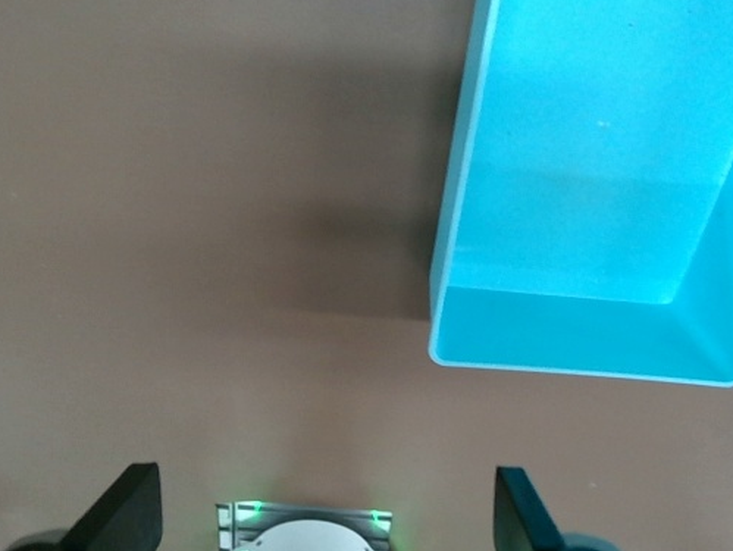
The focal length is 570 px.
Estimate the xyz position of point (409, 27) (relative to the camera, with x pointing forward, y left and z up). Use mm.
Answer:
(398, -30, 175)

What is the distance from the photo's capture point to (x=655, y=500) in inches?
24.76

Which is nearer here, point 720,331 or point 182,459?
point 720,331

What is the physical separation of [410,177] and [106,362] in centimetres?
33.5

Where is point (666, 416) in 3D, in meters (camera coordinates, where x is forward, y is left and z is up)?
(0.570, -0.304, -0.143)

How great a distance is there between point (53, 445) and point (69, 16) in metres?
0.42

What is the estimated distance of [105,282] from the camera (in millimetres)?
497

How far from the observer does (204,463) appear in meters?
0.60

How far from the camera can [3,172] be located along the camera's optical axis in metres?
0.45

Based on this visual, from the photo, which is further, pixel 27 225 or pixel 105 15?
pixel 27 225

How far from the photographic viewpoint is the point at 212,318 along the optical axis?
1.685 feet

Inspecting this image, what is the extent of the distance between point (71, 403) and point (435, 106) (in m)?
0.45

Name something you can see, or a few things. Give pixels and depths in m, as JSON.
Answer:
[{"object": "blue box", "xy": [588, 331], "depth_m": 0.456}]

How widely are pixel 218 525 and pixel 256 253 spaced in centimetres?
35.8

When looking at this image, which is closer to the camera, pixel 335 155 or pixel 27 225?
pixel 335 155

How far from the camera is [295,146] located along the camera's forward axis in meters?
0.44

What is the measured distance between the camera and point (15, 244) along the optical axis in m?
0.48

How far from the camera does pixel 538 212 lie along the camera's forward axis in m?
0.46
